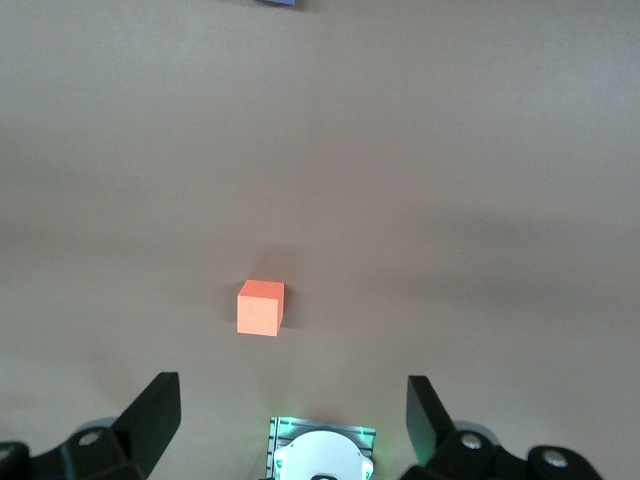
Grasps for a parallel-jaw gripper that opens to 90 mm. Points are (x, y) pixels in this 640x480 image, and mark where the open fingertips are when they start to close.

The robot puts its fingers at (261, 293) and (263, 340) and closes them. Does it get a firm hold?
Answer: No

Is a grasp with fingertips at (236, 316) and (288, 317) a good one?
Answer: Yes

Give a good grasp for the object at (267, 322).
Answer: [[235, 307], [288, 308]]

